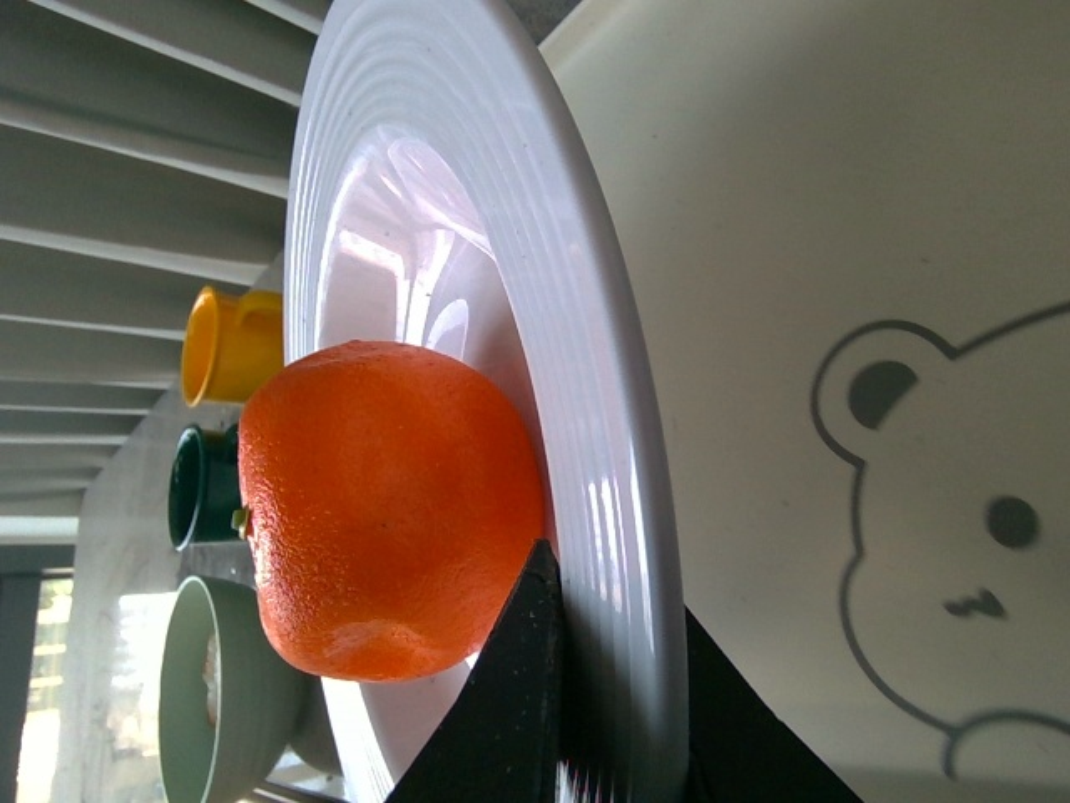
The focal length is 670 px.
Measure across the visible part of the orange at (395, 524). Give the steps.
Real size: about 6.5 cm
Opposite edges: (373, 342), (414, 676)
Size in the image = sqrt((414 - 373)^2 + (676 - 342)^2) = 337 px
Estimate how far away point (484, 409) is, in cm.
12.8
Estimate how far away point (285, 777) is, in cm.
38.3
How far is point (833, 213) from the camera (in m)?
0.172
